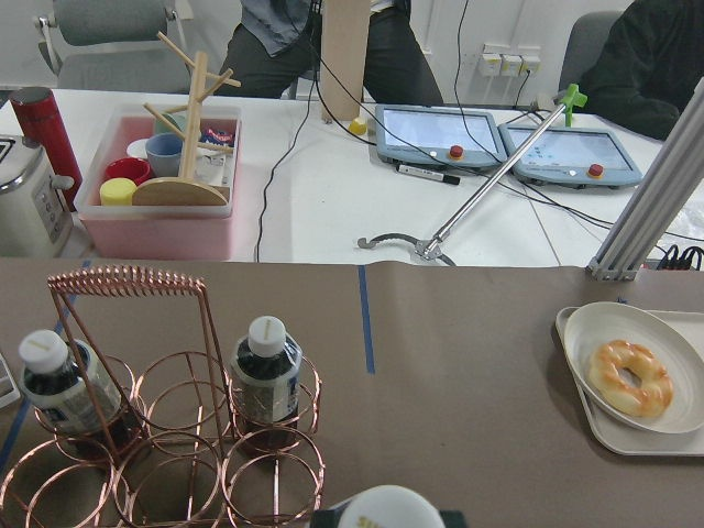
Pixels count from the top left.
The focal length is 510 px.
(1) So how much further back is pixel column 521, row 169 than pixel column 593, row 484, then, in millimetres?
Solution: about 564 millimeters
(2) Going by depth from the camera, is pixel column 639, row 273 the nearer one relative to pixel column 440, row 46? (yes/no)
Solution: yes
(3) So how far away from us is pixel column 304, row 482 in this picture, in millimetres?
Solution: about 549 millimeters
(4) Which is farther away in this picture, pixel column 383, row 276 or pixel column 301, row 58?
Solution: pixel column 301, row 58
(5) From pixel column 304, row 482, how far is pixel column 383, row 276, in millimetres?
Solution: about 324 millimeters
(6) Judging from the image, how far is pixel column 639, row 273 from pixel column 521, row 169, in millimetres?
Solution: about 398 millimeters
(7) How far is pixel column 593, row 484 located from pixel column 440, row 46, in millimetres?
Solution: about 2350 millimeters
